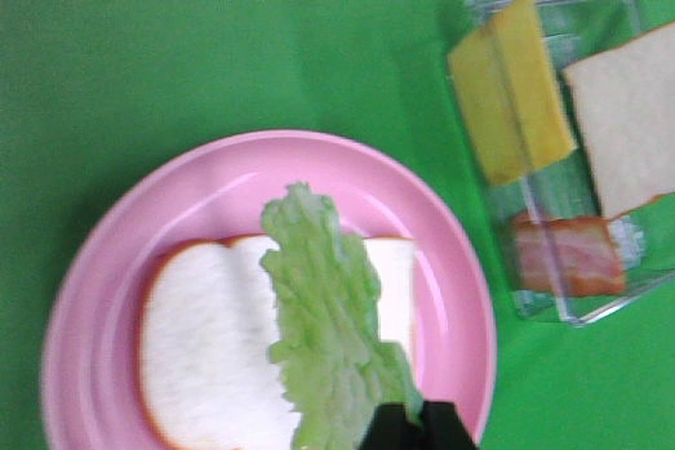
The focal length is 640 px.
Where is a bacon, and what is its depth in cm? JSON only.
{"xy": [589, 258], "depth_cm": 33.1}
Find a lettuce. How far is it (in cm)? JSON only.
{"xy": [325, 257], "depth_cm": 15.5}
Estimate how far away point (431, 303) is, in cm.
34.9
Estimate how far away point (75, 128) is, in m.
0.279
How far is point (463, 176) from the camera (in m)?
0.388
